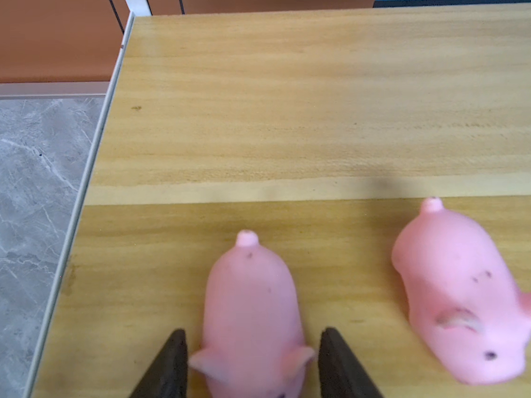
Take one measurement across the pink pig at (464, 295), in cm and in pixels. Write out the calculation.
Real size ~ 3.3 cm
Edge pixels: (425, 341), (500, 255)
Apparent size = sqrt((500 - 425)**2 + (341 - 255)**2) = 114 px
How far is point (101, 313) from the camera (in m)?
0.11
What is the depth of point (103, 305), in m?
0.11
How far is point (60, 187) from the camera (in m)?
0.32
